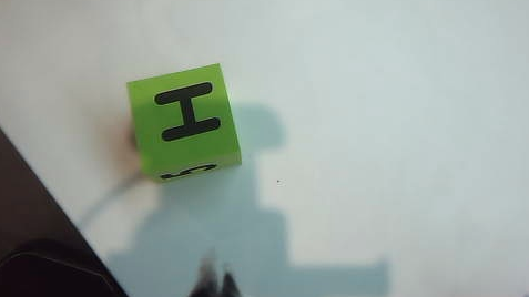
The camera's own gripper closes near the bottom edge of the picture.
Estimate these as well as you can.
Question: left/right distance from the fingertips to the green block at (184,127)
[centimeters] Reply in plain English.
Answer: Measured left/right from the fingertips, the green block at (184,127) sits 3.6 centimeters left.

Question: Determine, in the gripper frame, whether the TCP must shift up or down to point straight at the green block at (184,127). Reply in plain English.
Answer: To aim directly at the green block at (184,127), the end effector must shift, in its own frame, down.

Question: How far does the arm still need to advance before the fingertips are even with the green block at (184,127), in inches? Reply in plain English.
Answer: To be level with the green block at (184,127), the gripper must still advance 5.9 inches.

